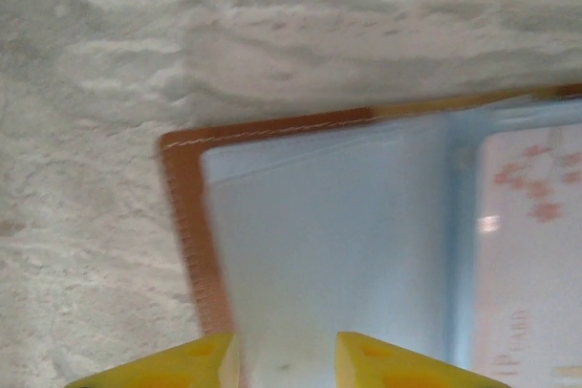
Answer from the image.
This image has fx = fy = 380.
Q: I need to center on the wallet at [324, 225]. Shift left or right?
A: Right
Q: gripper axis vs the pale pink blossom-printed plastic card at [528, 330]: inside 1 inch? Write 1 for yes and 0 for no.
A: 0
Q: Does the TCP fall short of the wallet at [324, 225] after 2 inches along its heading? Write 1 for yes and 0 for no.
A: 0
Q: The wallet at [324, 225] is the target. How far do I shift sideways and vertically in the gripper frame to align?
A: Right by 0.4 inches, then up by 0.8 inches
